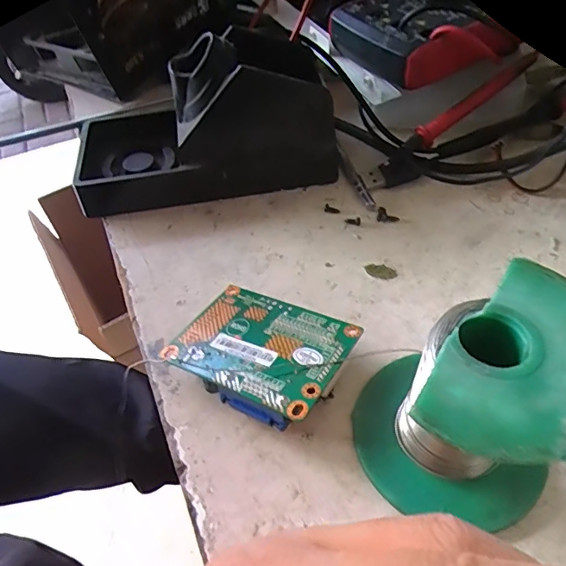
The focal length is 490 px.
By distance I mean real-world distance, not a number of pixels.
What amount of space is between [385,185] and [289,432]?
0.154 meters

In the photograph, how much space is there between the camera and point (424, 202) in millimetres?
271

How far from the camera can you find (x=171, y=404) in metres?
0.203

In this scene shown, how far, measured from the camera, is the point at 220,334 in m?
0.210

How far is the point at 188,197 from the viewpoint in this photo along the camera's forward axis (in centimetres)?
27.8

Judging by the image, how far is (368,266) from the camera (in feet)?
0.802

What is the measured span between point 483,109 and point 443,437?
0.749 feet

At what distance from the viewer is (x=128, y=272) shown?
9.90 inches

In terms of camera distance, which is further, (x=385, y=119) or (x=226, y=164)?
(x=385, y=119)

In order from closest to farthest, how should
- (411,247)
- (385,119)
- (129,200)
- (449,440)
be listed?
(449,440)
(411,247)
(129,200)
(385,119)

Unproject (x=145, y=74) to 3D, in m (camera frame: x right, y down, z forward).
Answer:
(-0.101, -0.153, 0.358)

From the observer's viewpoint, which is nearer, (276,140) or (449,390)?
(449,390)

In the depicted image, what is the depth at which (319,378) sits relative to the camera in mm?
186

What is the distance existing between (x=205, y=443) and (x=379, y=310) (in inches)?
3.86

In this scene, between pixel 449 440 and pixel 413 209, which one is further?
pixel 413 209

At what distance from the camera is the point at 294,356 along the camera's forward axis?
0.194 metres

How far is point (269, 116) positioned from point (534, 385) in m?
0.192

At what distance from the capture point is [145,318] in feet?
0.761

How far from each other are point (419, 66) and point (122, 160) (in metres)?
0.179

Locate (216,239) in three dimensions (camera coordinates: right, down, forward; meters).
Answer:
(-0.035, -0.023, 0.262)

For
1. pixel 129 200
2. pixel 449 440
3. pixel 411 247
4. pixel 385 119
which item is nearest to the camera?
pixel 449 440

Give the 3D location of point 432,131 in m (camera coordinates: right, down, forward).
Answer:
(0.083, -0.084, 0.272)

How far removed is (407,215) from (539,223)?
68 mm
